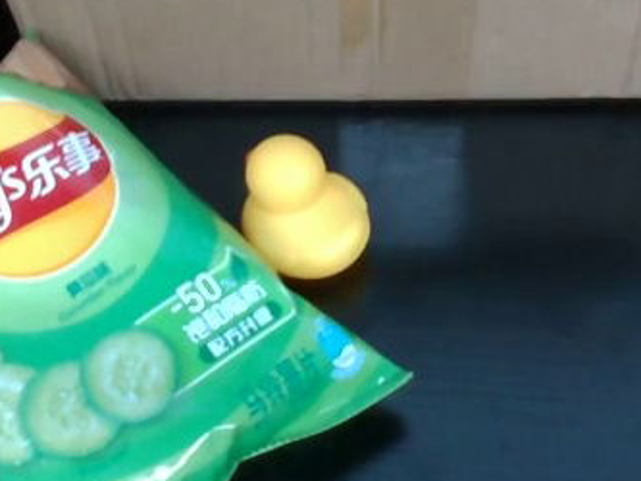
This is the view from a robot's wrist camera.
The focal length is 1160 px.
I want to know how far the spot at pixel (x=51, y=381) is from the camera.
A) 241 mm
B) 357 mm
B
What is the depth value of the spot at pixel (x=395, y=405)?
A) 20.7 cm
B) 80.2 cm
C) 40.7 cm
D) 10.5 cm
C
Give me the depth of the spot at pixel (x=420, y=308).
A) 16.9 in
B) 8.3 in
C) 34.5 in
A
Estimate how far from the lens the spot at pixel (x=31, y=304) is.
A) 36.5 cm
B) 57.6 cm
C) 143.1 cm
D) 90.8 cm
A
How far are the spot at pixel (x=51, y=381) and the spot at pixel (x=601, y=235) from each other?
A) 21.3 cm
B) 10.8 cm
A
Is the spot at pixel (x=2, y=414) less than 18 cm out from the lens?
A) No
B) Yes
A
